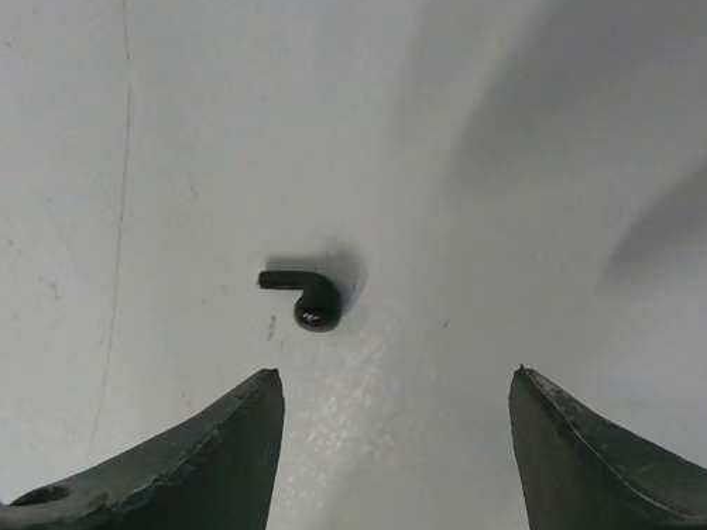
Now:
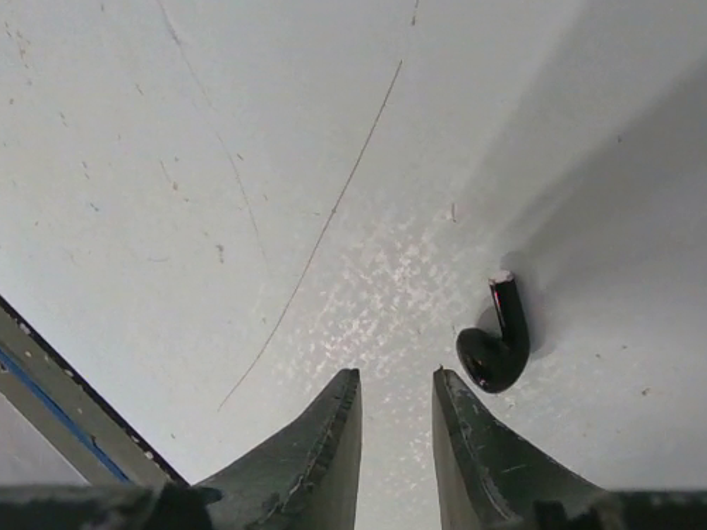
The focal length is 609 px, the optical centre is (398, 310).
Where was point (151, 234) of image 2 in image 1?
[1, 296]
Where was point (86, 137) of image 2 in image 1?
out of view
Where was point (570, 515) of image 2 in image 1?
on the gripper
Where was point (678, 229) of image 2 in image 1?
[322, 147]
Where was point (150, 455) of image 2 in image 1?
out of view
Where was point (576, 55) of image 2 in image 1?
[224, 49]
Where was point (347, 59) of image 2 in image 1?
[99, 96]
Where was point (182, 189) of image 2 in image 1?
[15, 243]
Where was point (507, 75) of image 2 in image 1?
[192, 75]
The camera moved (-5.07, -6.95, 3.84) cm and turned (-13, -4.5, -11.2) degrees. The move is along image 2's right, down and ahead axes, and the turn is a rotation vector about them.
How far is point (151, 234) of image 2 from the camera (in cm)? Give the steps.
Match in image 1: (1, 296)
Lens distortion: small
With the camera's turn undone = (1, 296) rotated by (13, 4.5, 11.2) degrees = (73, 86)
Parallax in y = 86 − 234 = -148 px
Pixels from centre = 86 − 310 = -224 px
Depth = (focal length × move down − pixels from centre × move ahead) ÷ parallax = (609 × (-6.95) − (-224) × 3.84) ÷ (-148) = (-4232.55 − (-860.16)) ÷ (-148) = -3372.39 ÷ (-148) = 22.8 cm
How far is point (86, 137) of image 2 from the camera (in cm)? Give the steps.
Match in image 1: out of view, so can't triangulate
Depth ≈ 21.4 cm
